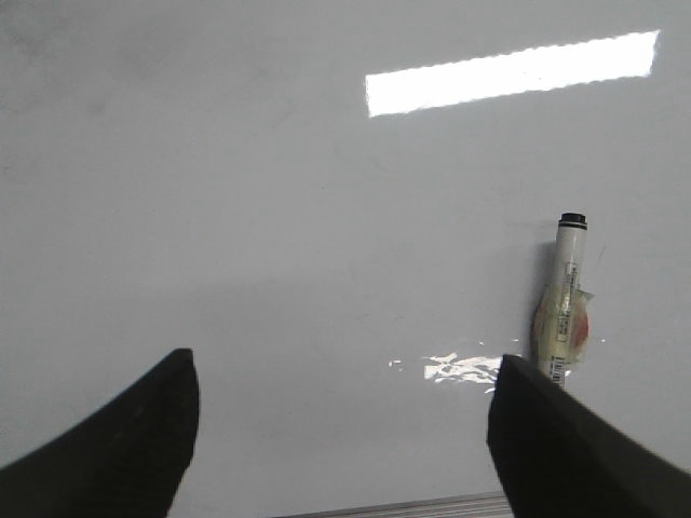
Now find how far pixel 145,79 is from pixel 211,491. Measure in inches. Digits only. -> 10.3
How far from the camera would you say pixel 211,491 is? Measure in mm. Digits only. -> 315
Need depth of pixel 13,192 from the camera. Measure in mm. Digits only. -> 346
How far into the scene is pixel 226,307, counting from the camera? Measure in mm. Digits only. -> 331
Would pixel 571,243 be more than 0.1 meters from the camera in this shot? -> yes
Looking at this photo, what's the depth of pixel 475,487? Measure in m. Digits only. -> 0.308
